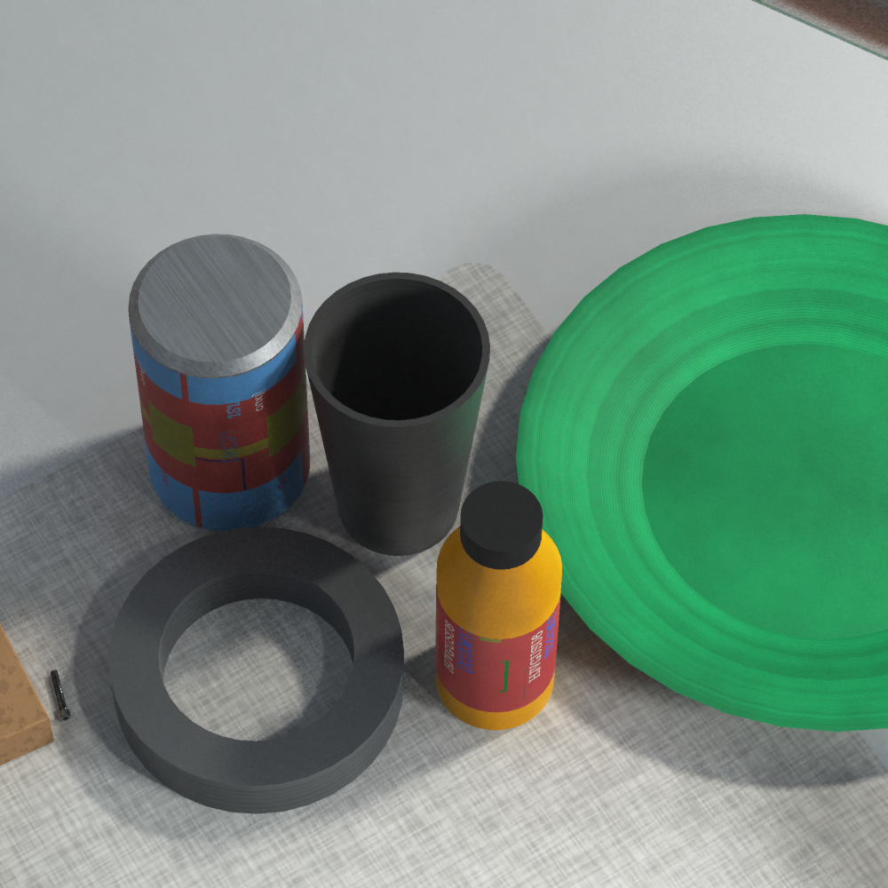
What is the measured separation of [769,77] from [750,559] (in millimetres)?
251

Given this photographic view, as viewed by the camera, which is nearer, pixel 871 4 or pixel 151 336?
pixel 871 4

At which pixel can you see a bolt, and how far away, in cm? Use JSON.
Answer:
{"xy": [60, 697], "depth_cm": 129.1}

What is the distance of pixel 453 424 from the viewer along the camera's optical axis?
4.077 ft

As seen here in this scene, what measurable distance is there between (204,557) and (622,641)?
16.8 centimetres

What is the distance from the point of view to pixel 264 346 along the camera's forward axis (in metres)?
1.237

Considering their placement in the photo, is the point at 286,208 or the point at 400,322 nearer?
the point at 400,322

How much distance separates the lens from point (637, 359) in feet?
4.488

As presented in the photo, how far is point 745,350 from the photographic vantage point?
1.379 m

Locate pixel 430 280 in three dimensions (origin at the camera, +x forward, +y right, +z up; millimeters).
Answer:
(1264, -5, 63)

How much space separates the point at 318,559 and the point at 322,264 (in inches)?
6.38

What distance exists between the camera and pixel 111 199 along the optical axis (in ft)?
4.673

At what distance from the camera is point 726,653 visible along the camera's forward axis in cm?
129.5

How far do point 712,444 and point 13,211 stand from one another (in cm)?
31.9

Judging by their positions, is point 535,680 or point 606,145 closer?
point 535,680

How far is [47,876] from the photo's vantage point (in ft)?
4.113

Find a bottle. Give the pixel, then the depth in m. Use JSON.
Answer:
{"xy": [497, 609], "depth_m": 1.212}

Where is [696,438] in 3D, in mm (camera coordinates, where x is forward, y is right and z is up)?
(1356, 104, 2)

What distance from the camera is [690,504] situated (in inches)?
52.72
